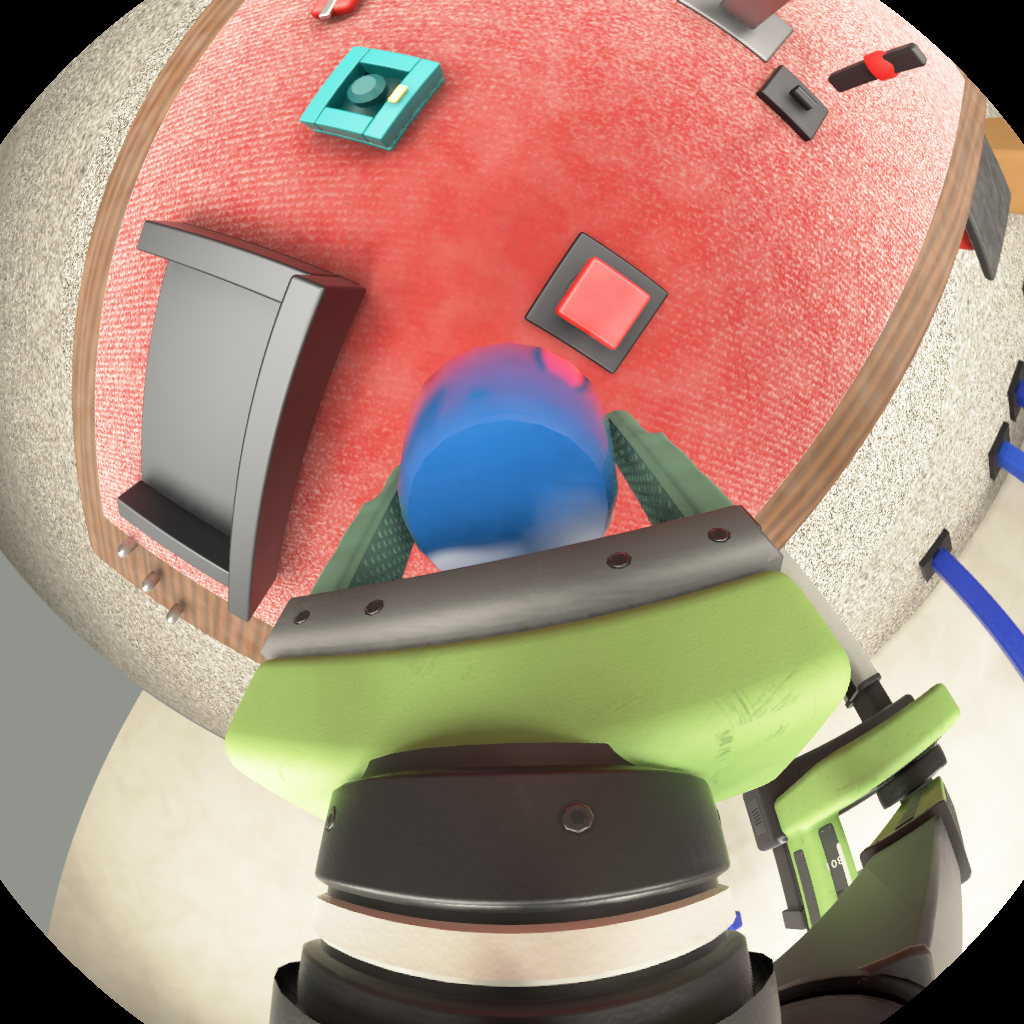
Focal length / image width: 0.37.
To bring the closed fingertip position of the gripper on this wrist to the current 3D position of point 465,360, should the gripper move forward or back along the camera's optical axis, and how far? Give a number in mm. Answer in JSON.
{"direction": "back", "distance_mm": 45}

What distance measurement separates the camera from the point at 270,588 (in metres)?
0.43

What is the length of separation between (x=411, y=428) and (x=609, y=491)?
7.2 centimetres

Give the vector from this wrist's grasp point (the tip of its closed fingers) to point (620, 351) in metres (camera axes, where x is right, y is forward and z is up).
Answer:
(0.090, 0.106, 0.108)

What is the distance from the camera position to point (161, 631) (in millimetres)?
1879

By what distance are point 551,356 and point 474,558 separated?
85 mm

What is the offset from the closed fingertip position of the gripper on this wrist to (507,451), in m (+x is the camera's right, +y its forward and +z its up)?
(-0.002, -0.076, -0.009)

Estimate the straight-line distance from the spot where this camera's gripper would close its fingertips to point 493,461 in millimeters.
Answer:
75

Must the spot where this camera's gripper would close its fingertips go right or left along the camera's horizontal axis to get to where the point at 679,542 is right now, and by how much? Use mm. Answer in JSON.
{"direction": "right", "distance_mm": 32}

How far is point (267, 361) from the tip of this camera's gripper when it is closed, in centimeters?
18.7

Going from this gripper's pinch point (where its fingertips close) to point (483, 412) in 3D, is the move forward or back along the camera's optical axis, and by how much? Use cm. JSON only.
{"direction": "back", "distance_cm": 7.9}

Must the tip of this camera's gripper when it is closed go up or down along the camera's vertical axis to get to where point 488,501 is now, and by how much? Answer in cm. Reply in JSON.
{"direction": "down", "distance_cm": 2.3}

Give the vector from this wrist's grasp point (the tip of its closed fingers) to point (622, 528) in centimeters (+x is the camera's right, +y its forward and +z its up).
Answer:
(11.5, 20.2, -4.4)

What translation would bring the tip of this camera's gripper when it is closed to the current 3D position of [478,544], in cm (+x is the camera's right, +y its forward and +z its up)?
(-1.1, -5.9, -3.7)

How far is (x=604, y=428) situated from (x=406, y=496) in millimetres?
72

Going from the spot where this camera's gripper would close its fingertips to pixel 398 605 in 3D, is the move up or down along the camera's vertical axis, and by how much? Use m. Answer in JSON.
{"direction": "down", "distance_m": 0.045}

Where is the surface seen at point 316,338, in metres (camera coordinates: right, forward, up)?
(-0.136, 0.221, 0.120)

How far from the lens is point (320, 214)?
22.2 centimetres

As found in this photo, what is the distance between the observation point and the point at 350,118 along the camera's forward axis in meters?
0.16

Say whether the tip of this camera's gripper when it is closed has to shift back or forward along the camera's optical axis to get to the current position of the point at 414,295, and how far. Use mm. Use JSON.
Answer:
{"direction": "forward", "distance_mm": 84}
